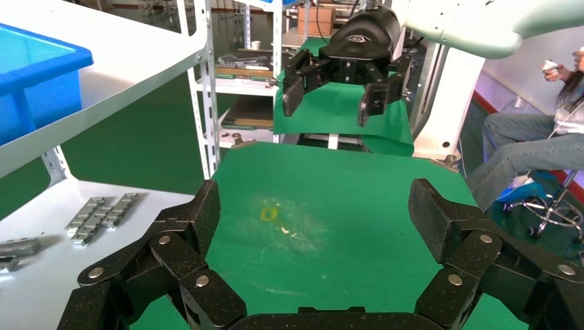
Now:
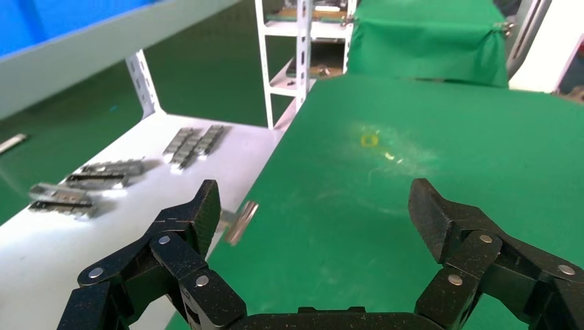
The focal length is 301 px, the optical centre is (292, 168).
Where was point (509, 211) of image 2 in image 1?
[382, 281]
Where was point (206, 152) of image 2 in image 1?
[116, 224]
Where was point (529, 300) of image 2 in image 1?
on the gripper
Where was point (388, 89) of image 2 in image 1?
[294, 157]
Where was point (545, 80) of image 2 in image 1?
[447, 131]
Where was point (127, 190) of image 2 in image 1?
[15, 275]
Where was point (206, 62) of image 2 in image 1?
[142, 110]
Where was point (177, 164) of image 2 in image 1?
[80, 240]
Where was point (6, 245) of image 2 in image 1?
out of view
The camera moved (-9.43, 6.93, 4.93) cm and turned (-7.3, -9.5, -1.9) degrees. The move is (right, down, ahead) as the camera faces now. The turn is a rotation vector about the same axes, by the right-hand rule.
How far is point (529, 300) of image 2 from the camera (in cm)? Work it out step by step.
Same point in image 1: it moves with the camera, so can't triangulate
Depth by eye ≈ 9.7 cm
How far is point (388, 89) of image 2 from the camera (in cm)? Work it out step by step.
Same point in image 1: (294, 157)
Lens distortion: small
With the camera's turn undone = (294, 157) rotated by (7.3, 9.5, 1.9) degrees = (346, 119)
Disparity in x = 346 - 388 = -42 px
Pixels from centre = 346 - 292 = 54 px
Depth = (focal length × move right - pixels from centre × move ahead) / disparity = (301 × (-9.43) - 54 × 4.93) / (-42) = (-2838.43 - 266.22) / (-42) = -3104.65 / (-42) = 73.9 cm
